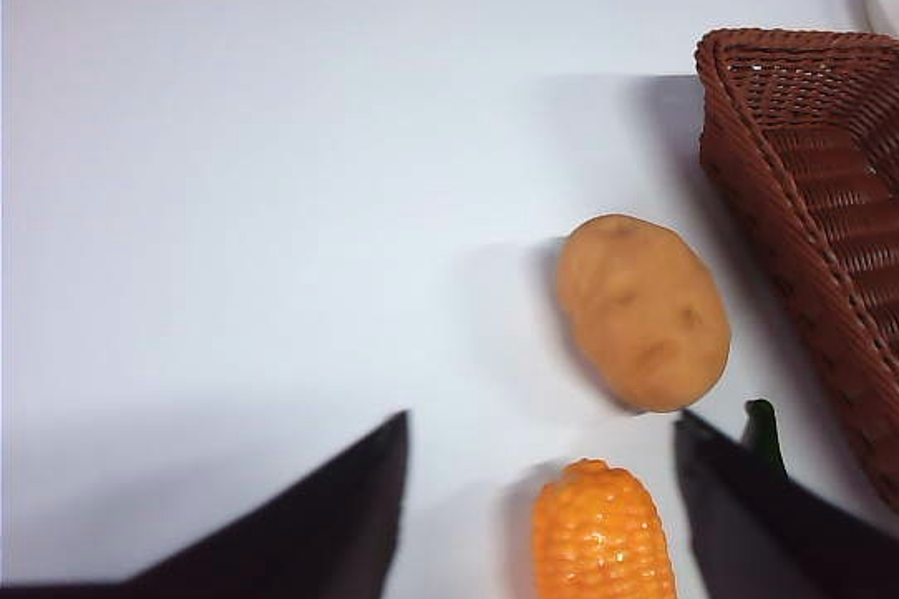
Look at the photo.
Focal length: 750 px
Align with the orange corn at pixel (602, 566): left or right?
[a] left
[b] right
b
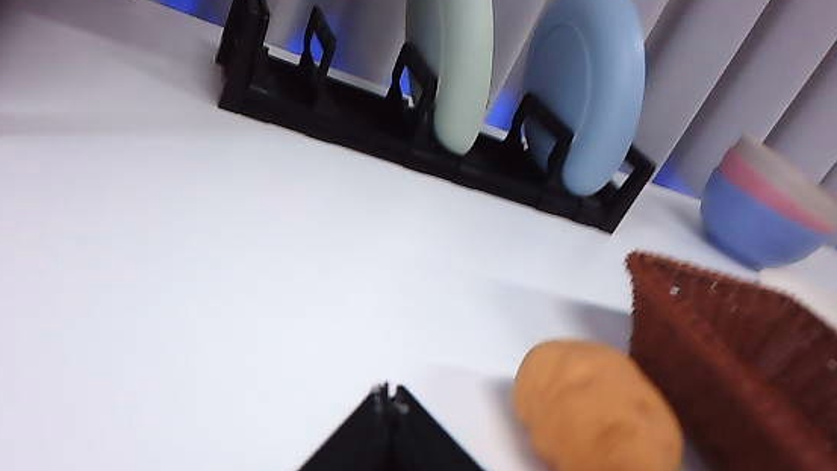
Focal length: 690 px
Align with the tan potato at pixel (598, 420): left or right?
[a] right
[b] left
a
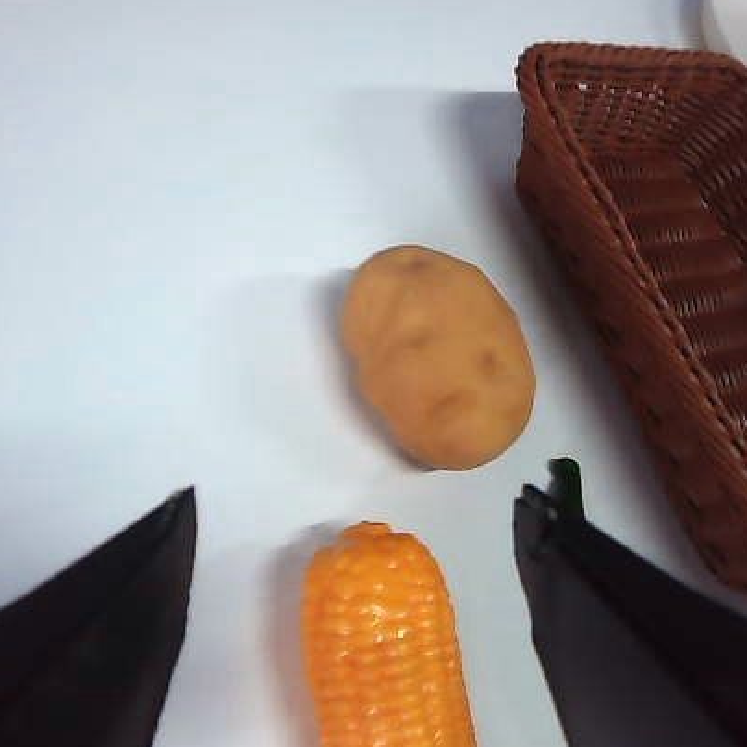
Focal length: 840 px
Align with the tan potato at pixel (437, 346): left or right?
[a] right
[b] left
a
